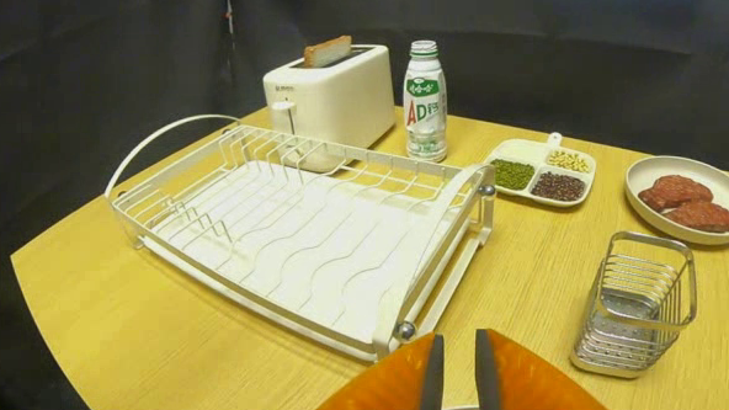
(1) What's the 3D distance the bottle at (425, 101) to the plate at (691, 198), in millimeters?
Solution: 402 mm
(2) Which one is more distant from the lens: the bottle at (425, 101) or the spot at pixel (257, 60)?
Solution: the spot at pixel (257, 60)
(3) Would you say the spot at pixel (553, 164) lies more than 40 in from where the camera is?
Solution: no
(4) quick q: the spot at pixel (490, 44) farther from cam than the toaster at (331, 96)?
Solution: yes
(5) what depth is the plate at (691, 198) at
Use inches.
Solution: 16.1 in
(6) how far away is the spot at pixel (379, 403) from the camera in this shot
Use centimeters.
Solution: 10.0 cm
